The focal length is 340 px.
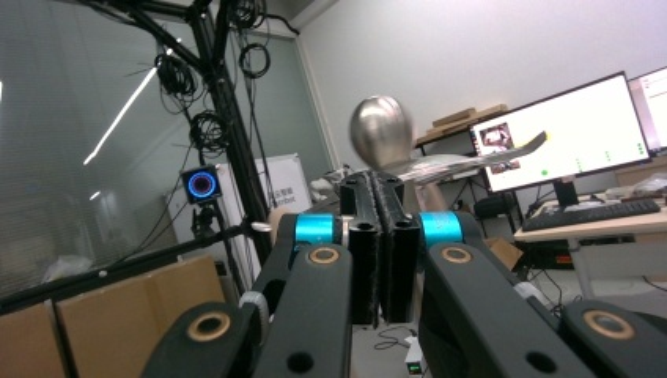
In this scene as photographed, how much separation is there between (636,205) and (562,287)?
43.23 inches

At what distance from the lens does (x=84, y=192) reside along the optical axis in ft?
7.556

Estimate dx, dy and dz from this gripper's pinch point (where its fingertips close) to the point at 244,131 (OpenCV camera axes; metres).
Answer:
(-0.391, -0.250, 1.354)

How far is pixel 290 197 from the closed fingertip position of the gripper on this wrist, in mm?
2331

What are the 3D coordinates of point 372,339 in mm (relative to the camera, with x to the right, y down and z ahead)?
(247, 976, 2201)

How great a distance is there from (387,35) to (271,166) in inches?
67.84

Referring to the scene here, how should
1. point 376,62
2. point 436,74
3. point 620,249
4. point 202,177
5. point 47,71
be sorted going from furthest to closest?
point 376,62
point 436,74
point 47,71
point 620,249
point 202,177

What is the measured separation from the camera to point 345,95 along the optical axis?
3491mm

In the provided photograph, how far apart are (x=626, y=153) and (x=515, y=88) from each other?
1.389 meters

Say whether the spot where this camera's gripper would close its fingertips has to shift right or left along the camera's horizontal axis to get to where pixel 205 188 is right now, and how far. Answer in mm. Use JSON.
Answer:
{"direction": "left", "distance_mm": 483}

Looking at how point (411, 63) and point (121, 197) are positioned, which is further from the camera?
point (411, 63)

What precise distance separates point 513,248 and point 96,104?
3.220 meters

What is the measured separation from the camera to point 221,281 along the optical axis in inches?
85.67

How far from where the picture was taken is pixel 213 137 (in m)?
1.386

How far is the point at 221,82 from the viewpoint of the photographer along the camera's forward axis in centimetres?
145.1

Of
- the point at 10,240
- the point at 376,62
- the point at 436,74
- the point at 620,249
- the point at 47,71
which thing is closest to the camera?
the point at 620,249

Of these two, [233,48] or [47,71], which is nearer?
[233,48]

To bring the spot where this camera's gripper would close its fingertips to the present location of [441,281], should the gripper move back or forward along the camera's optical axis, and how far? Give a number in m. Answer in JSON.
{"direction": "back", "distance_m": 0.048}

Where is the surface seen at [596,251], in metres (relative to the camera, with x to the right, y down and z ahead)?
(1.201, 0.287, 1.547)

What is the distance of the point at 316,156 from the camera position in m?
3.526

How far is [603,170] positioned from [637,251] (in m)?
0.414

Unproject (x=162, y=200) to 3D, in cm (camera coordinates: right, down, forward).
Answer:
(-131.3, 9.7, 261.6)

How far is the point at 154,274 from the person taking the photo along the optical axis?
180.2cm

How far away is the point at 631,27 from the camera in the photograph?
2076 mm

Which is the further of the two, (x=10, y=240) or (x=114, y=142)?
(x=114, y=142)

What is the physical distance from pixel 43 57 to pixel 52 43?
13.4cm

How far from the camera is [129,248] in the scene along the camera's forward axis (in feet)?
7.892
